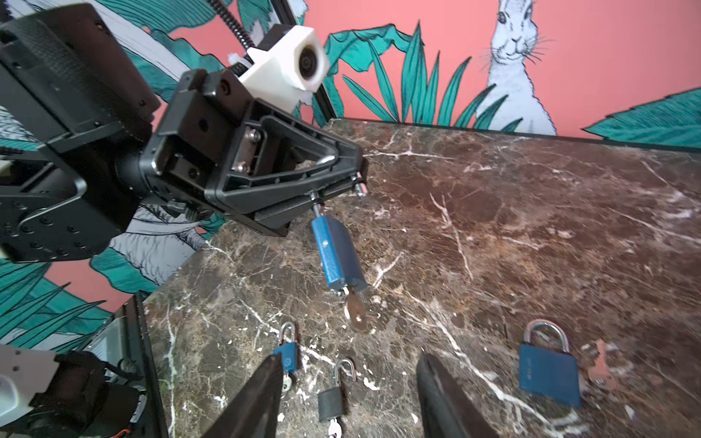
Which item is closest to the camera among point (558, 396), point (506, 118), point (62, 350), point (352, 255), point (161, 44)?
point (352, 255)

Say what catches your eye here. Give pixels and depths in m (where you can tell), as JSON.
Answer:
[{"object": "silver key", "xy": [355, 312]}, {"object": "loose key", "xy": [599, 364], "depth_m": 0.233}, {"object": "larger blue padlock", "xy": [548, 368], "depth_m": 0.234}]

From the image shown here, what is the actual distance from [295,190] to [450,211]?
12.97 inches

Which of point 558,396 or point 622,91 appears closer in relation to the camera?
point 558,396

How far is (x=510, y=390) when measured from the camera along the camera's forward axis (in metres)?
0.25

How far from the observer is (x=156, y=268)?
25.38 inches

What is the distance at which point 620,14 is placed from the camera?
0.31 metres

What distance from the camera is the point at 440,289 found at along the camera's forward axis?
1.091 feet

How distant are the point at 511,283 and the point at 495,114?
13.32 inches

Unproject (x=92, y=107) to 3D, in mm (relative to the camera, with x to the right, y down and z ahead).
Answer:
(-156, -69, 151)

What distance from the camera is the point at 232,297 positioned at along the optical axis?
48.2 cm

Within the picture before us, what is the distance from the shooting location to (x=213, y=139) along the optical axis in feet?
0.46

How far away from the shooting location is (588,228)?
307 mm

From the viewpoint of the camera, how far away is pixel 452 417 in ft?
0.20

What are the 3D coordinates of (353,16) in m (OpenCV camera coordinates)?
(0.013, -0.439, 0.546)

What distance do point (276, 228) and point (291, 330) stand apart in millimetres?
258

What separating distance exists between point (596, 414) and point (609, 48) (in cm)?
41.7

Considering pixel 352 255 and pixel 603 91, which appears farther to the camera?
pixel 603 91
